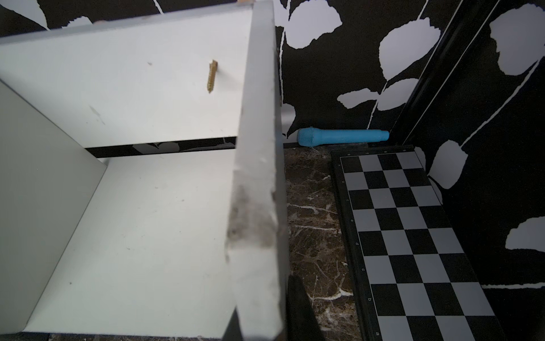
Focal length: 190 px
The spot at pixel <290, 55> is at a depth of 34.9 centimetres.
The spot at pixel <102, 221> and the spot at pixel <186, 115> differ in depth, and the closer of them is the spot at pixel <186, 115>.
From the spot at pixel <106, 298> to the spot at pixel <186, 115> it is 14.4 centimetres.
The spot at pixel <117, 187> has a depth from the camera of 19.1 centimetres.
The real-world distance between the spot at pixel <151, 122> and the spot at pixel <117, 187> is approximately 9.0 centimetres.
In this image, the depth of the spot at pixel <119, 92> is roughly 12.6 centimetres.
